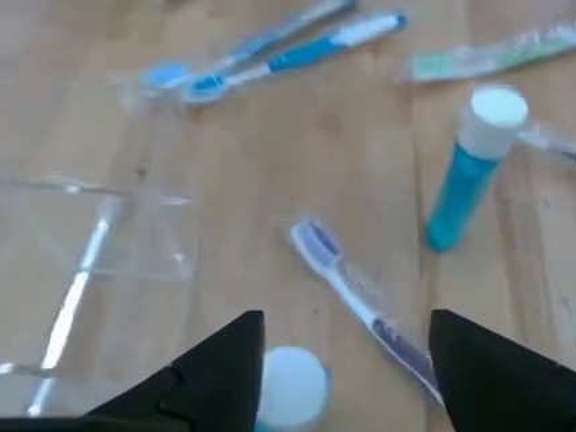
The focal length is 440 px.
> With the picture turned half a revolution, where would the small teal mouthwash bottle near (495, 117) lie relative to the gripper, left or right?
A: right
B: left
B
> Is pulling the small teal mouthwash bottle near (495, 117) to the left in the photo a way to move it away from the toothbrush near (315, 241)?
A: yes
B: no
B
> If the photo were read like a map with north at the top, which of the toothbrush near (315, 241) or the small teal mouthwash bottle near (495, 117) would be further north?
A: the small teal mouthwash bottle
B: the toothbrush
A
